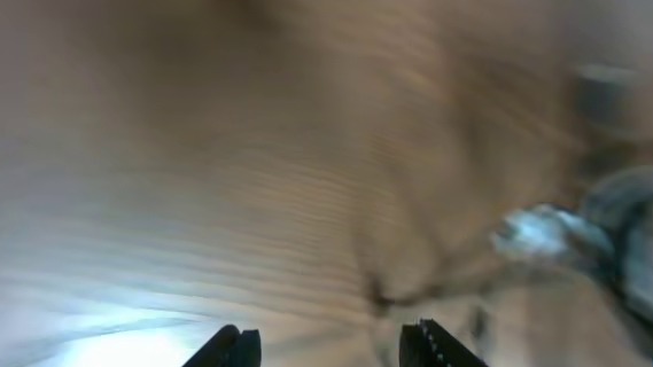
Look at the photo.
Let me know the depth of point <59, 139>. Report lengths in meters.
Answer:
0.186
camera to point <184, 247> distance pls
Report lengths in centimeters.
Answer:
21.8
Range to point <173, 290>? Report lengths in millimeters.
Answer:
218
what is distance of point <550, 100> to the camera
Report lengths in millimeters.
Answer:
349
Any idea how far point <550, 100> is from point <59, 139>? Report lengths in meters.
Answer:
0.385
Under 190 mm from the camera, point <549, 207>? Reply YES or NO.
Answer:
NO.
